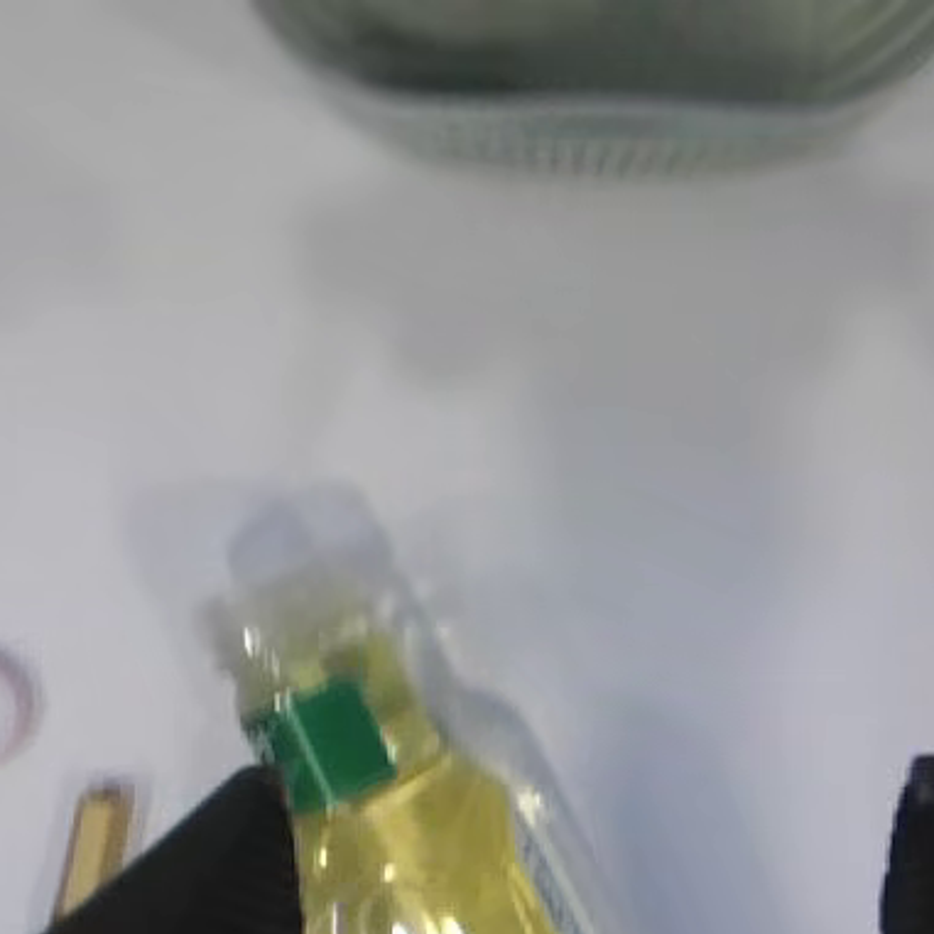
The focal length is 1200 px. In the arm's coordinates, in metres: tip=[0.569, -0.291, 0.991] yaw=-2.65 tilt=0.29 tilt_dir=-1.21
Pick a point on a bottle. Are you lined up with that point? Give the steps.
Bottle: at (435, 932)
Going straight down, the gripper lands at: (541, 533)
Offset right in the image: about -0.026 m
Offset up in the image: about -0.082 m
Image right, in the arm's axes = (cos(yaw), sin(yaw)) = (cos(-2.65), sin(-2.65)) = (-0.882, -0.472)
Image up, in the arm's axes = (-sin(yaw), cos(yaw)) = (0.472, -0.882)
Move = offset right * image right + offset up * image up = -0.026 * (-0.882, -0.472) + (-0.082) * (0.472, -0.882) = (-0.016, 0.085) m
New position = tip + move = (0.569, -0.291) + (-0.016, 0.085) = (0.553, -0.206) m
Length of the move = sqrt((-0.016)^2 + 0.085^2) = 0.086 m
Lined up (within 0.02 m)? 0.086 >= 0.02, so no
